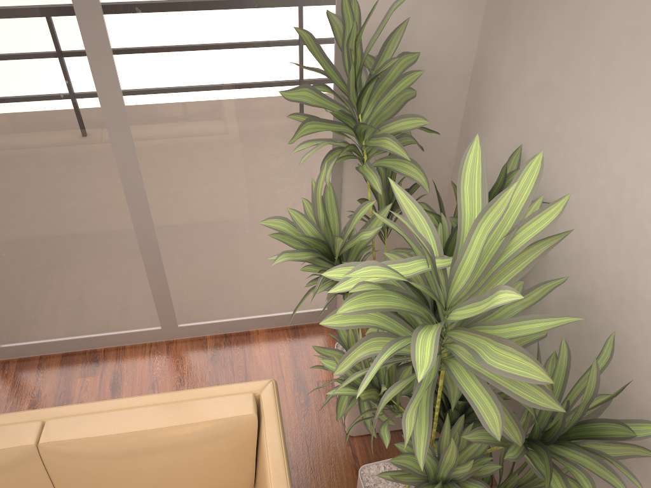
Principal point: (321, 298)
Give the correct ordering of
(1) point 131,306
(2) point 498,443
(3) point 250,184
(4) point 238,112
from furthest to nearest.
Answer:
(1) point 131,306 > (3) point 250,184 > (4) point 238,112 > (2) point 498,443

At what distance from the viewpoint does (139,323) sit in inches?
132

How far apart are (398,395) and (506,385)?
59 cm

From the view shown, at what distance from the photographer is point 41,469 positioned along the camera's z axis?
209 cm

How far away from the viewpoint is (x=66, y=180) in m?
2.63

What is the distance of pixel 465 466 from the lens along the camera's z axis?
1639mm

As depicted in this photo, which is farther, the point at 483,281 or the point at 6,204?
the point at 6,204

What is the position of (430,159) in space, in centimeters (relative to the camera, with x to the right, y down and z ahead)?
(57, -72, 291)

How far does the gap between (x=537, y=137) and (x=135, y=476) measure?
2.01 meters

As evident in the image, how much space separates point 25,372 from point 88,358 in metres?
0.36

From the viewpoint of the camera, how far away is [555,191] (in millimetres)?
2039

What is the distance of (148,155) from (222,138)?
35 cm

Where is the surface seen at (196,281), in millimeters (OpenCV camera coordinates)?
(-712, -98, 3191)

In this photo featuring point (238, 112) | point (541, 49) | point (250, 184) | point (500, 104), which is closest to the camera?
point (541, 49)

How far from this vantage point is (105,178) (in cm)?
265

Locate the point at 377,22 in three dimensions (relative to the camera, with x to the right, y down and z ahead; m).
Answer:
(0.24, -1.17, 2.38)

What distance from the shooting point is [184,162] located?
2669mm

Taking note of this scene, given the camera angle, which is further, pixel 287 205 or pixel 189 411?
pixel 287 205

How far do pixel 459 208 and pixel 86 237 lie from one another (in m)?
2.25

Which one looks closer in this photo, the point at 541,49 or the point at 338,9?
the point at 541,49

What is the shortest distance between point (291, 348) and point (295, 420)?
0.52m

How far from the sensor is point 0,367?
3.32 meters

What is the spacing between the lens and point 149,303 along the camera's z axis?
10.7ft
